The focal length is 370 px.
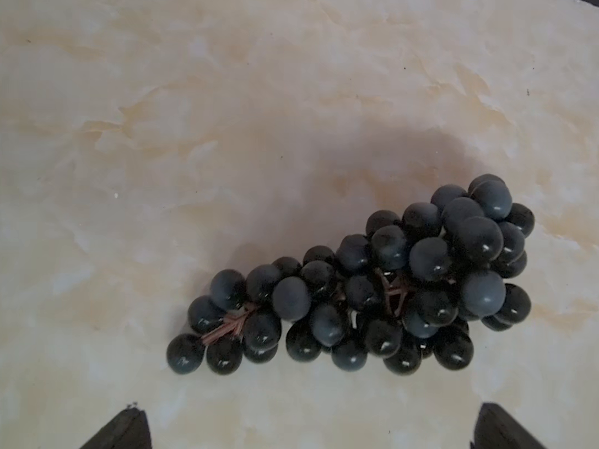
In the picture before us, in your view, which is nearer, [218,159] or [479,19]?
[218,159]

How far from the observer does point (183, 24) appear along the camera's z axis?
0.232m

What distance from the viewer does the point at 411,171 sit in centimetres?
22.1

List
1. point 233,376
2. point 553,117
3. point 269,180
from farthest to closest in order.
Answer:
point 553,117 > point 269,180 > point 233,376

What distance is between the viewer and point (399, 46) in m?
0.238

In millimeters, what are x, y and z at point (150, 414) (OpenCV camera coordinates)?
(-74, 88, 186)

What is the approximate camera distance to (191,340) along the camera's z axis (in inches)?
7.16

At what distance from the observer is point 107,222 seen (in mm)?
204

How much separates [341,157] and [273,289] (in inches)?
3.59

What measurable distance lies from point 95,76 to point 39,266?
10.7 cm

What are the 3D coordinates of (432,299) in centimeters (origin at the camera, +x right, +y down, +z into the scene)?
(5.6, 2.9, 15.4)

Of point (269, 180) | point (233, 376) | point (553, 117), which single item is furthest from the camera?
point (553, 117)

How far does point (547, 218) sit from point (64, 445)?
0.285 meters

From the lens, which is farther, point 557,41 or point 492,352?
point 557,41

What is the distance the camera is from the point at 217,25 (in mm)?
233

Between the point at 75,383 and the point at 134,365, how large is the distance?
0.029 meters

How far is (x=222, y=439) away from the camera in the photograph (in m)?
0.186

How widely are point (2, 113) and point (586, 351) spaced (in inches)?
13.95

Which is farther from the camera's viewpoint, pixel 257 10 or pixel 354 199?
pixel 257 10

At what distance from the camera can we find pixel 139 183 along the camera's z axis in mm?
209

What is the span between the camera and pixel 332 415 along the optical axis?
0.626ft

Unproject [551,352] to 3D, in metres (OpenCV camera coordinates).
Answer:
(0.141, 0.067, 0.204)

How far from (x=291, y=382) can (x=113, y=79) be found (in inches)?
7.59
